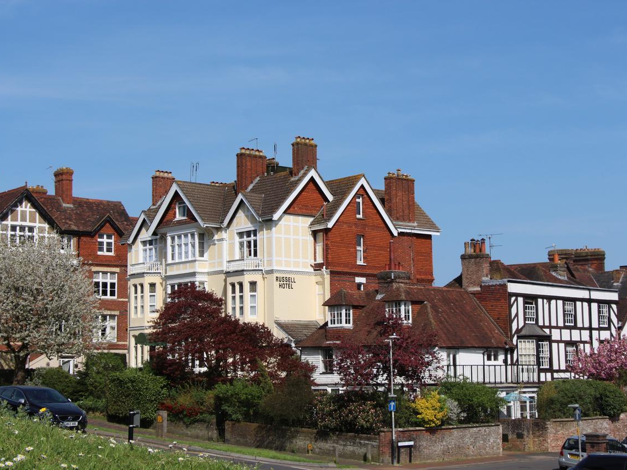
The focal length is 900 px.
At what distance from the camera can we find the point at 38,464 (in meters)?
13.4

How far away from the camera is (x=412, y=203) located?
57650mm

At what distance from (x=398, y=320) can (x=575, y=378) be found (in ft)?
51.2

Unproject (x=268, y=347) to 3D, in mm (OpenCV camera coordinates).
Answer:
(-2184, 5528, 44065)

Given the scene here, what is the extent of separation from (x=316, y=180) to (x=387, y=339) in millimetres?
17195

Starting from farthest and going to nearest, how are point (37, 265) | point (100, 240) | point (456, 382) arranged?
point (100, 240)
point (37, 265)
point (456, 382)

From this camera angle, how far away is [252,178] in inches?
2164

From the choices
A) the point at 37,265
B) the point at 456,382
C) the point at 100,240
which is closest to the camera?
the point at 456,382

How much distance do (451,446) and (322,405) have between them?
5.53 meters

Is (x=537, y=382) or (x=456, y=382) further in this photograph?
(x=537, y=382)

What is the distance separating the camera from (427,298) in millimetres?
47588

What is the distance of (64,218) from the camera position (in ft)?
207

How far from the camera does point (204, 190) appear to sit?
54.9m

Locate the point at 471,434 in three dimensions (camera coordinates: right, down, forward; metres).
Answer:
(6.65, 8.39, 37.87)

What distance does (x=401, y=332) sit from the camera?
1475 inches

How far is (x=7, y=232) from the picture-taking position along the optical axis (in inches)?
2327

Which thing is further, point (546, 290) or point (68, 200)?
point (68, 200)

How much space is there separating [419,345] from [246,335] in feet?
31.7

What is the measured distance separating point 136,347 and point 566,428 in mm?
27238

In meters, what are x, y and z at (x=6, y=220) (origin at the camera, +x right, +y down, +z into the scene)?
(-20.27, -0.98, 59.49)

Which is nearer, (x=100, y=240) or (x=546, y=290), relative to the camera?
(x=546, y=290)

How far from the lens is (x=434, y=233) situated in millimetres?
58368

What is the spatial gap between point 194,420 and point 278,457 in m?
9.12
